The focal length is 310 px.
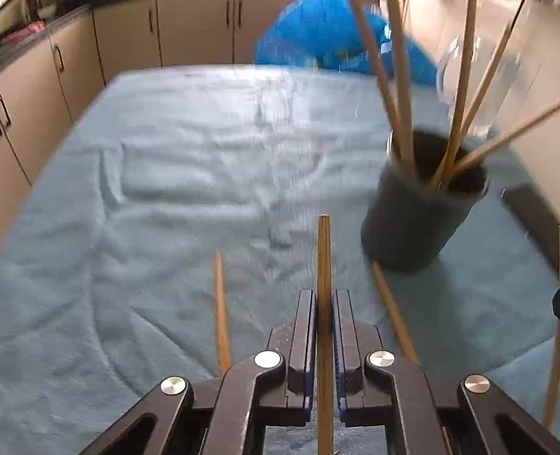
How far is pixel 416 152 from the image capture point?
225mm

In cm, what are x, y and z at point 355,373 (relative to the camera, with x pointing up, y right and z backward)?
(-3.9, 1.9, -7.4)

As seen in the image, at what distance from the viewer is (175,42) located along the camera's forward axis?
120.5 cm

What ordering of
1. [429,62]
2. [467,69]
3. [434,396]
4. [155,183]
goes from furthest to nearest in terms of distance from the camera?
1. [429,62]
2. [155,183]
3. [467,69]
4. [434,396]

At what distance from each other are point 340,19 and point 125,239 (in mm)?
698

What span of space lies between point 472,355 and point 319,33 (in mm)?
742

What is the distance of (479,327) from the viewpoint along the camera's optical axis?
216 millimetres

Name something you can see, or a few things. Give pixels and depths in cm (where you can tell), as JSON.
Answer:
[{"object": "chopstick", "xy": [324, 255]}, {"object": "dark holder", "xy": [420, 220], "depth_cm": 19.5}]

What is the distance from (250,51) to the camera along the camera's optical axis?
126.6cm

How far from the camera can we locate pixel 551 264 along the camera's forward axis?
0.832 ft

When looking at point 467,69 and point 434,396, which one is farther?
point 467,69

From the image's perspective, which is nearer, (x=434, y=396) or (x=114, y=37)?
(x=434, y=396)

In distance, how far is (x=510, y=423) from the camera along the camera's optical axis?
4.3 centimetres

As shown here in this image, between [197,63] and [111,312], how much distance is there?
1.413m

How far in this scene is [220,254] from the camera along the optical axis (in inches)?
10.02

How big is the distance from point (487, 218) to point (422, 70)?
18.98 inches

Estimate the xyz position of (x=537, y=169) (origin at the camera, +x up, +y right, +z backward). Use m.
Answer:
(0.116, 0.506, -0.442)

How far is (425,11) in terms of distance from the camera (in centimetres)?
79.6
